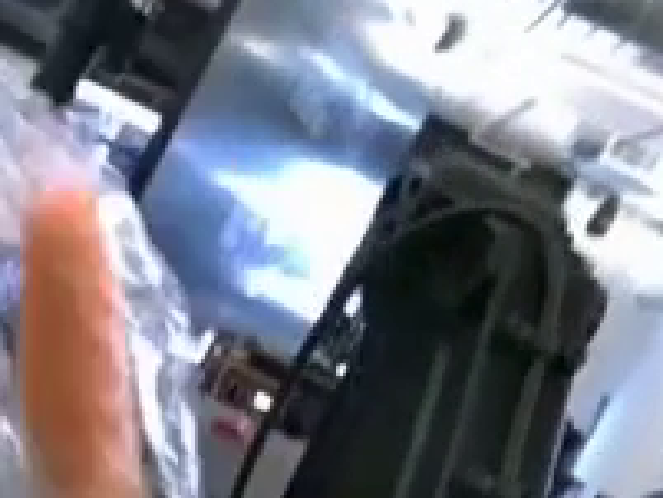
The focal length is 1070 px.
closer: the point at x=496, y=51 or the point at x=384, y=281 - The point at x=384, y=281
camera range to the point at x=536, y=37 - 4.9m
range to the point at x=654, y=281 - 5.2m
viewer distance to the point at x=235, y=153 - 1.0m
